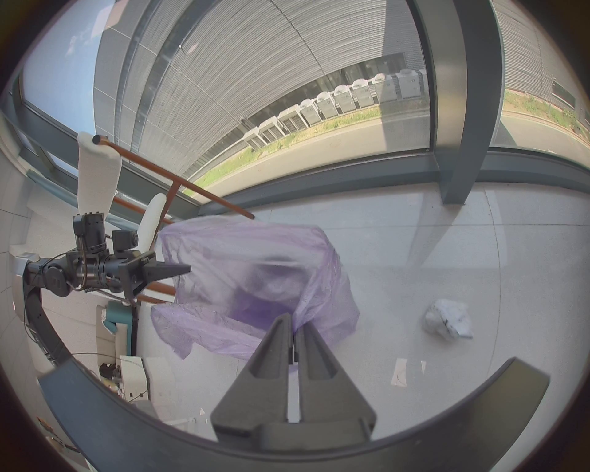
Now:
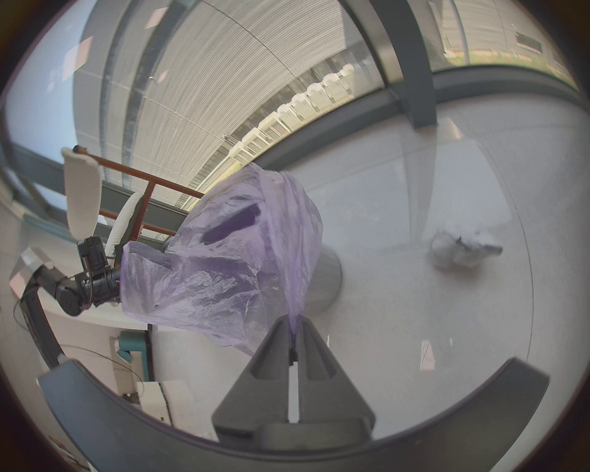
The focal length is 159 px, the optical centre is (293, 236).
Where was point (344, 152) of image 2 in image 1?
[373, 203]
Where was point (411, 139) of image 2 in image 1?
[435, 212]
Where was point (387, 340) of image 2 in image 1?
[374, 371]
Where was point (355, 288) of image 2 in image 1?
[358, 328]
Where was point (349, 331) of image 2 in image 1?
[347, 359]
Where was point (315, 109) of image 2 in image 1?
[356, 150]
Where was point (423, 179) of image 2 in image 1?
[434, 255]
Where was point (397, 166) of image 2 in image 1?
[416, 235]
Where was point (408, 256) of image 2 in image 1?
[405, 314]
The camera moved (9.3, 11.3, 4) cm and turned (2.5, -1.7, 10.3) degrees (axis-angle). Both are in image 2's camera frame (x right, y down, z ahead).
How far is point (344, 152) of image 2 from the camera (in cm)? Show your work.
Same point in image 1: (373, 203)
Lens distortion: too large to triangulate
Depth ~ 40.7 cm
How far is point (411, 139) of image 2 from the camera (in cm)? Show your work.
Same point in image 1: (435, 212)
Lens distortion: too large to triangulate
Depth ~ 28.9 cm
